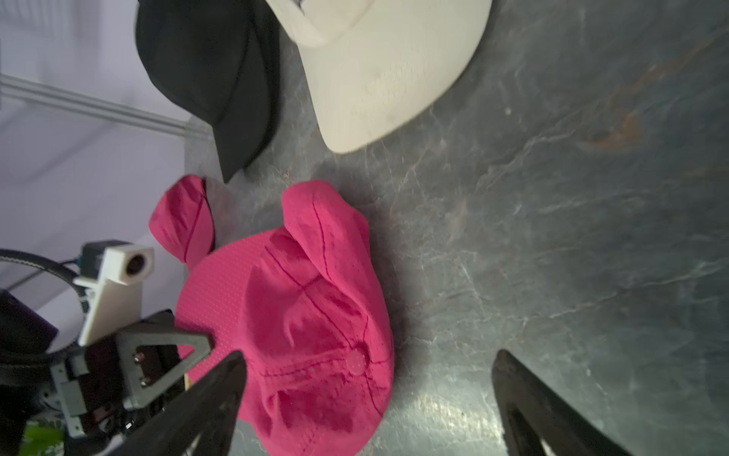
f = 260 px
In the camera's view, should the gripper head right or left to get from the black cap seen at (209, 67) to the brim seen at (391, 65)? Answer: Right.
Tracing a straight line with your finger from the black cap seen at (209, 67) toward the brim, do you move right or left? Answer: Right.
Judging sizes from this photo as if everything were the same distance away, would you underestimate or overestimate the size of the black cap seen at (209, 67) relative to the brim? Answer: Underestimate.
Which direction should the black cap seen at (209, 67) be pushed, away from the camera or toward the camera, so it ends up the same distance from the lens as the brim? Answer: Toward the camera.
